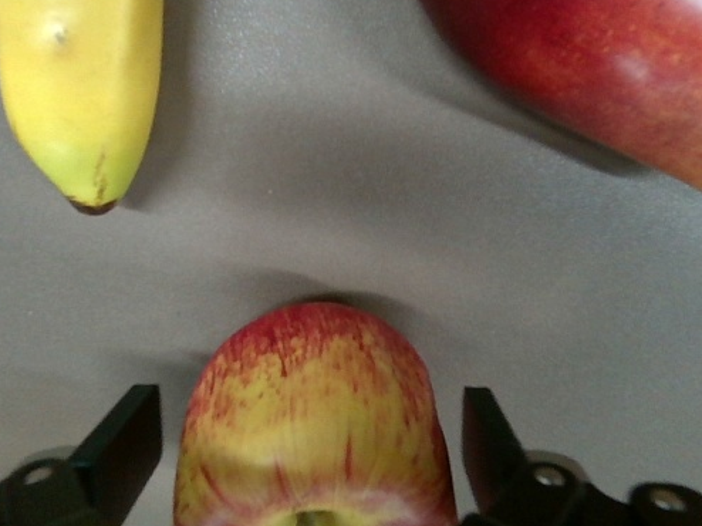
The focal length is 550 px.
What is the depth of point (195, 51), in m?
0.15
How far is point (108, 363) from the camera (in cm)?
17.0
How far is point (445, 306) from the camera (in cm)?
16.8
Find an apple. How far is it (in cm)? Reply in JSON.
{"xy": [314, 441], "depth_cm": 11.0}
